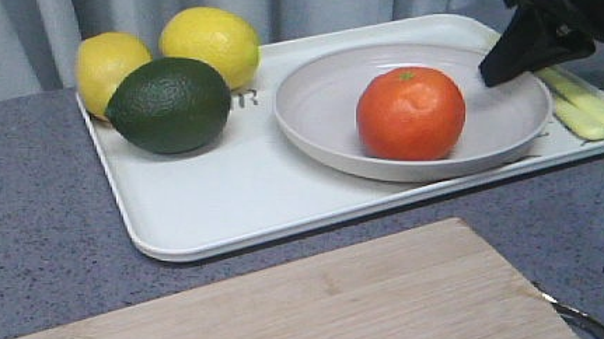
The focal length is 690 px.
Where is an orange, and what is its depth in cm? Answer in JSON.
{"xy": [409, 112], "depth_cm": 43.2}
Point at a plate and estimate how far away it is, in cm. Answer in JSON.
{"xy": [316, 98], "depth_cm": 55.7}
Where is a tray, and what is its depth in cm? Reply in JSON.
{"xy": [251, 189], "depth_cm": 46.4}
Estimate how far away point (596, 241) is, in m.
0.409
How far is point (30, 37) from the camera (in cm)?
58.8
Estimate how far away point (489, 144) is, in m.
0.494
